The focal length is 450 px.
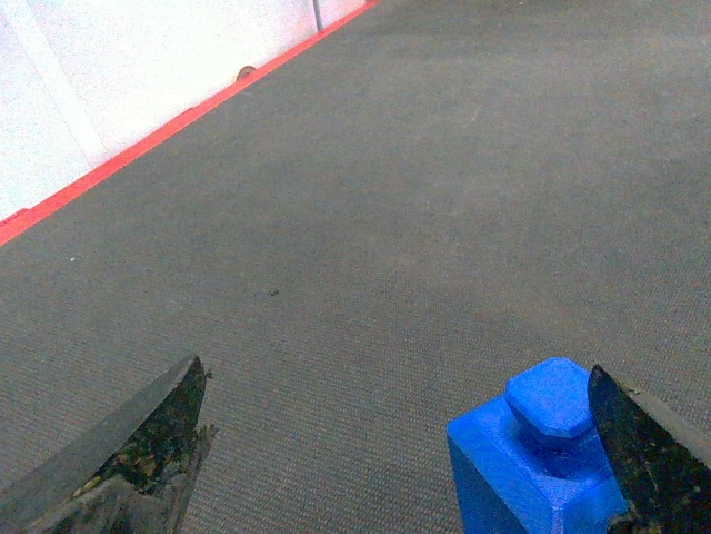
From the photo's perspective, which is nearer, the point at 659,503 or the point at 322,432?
the point at 659,503

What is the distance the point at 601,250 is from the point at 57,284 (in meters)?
0.389

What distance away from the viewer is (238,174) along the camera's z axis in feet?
1.449

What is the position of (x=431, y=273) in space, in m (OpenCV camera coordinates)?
(0.046, -0.004, 0.288)

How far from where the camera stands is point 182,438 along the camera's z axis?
0.290ft

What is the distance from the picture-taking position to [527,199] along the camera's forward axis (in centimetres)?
34.0

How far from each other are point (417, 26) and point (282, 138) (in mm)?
517

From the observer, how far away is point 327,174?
1.367 feet

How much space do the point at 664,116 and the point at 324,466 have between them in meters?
0.451

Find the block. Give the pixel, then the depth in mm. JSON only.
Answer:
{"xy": [539, 461], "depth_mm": 107}

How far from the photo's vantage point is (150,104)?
57.7cm

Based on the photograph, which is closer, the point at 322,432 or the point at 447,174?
the point at 322,432

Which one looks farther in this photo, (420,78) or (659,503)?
(420,78)

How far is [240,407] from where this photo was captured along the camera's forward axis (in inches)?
9.02

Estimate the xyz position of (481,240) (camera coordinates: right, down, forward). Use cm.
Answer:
(8.4, -2.7, 30.8)

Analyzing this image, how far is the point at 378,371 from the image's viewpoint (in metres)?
0.235

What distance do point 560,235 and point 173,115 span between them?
542 millimetres

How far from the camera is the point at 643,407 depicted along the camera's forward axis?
0.083m
